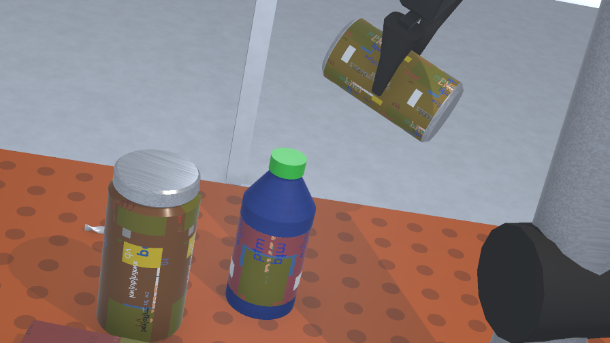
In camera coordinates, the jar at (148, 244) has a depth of 66 centimeters.
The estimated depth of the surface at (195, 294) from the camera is 78 centimeters.
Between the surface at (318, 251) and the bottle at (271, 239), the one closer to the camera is the bottle at (271, 239).
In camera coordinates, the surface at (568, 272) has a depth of 54 centimeters.
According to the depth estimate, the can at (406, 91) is 79 centimeters from the camera.
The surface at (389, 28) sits 73 centimeters from the camera.
